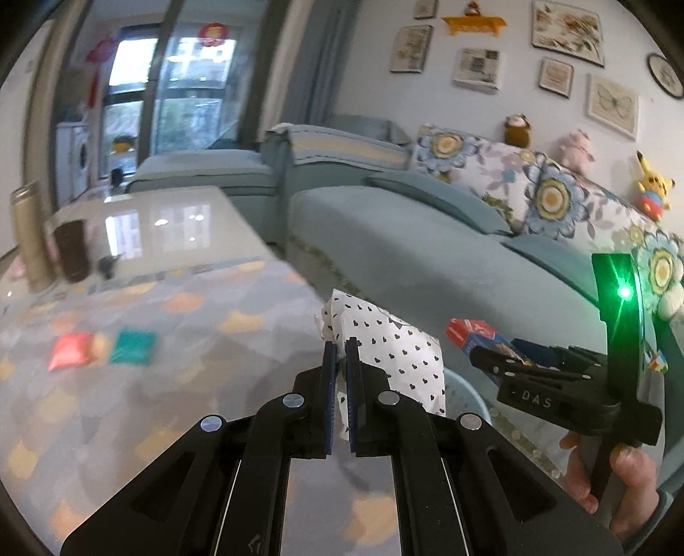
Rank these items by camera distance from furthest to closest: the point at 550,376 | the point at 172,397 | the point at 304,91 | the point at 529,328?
the point at 304,91 > the point at 529,328 > the point at 172,397 > the point at 550,376

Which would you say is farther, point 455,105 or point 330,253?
point 455,105

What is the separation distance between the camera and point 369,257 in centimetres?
72.0

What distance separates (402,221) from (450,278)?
0.867 feet

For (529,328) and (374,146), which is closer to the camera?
(529,328)

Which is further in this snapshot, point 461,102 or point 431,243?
point 461,102

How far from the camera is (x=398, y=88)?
58.09 inches

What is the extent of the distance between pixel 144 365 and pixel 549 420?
340 mm

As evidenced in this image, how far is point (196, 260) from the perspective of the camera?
40.4 cm

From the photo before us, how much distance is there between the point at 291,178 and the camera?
99.4 centimetres

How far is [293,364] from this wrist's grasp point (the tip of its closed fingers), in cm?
15.5

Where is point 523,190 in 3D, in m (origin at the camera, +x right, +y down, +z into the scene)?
(0.725, -0.367, 0.818)

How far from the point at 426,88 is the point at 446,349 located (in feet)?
5.393

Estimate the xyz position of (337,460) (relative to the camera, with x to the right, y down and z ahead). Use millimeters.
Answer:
(-3, 149, 185)

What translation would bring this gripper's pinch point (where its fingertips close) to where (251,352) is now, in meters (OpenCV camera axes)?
(-0.099, 0.041, 0.138)

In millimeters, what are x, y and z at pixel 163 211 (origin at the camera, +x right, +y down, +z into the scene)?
(-488, -197, 578)

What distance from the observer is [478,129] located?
1.138 metres

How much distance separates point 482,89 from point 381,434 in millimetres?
1692

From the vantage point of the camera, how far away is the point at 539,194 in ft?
2.555

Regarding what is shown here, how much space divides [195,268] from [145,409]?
0.260 metres

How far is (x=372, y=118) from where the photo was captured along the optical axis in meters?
1.587

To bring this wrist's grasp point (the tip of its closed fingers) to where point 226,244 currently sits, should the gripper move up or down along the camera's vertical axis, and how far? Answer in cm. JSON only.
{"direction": "up", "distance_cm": 11.1}

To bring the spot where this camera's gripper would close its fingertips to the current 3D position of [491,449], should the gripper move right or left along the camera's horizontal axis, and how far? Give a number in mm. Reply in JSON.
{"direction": "right", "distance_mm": 41}

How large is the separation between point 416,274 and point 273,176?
83.9 centimetres

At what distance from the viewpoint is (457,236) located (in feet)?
2.310

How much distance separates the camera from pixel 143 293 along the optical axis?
0.979 ft

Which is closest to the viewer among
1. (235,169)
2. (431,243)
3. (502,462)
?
(502,462)
